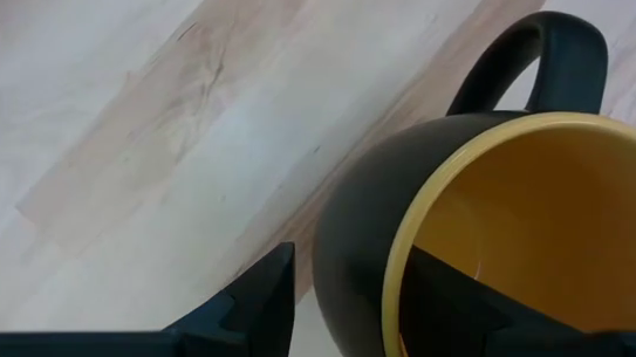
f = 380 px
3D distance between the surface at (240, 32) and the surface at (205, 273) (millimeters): 122
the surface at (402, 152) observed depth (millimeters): 101
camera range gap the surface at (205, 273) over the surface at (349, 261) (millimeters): 84
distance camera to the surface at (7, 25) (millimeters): 180
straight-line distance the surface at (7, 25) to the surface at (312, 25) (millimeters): 149
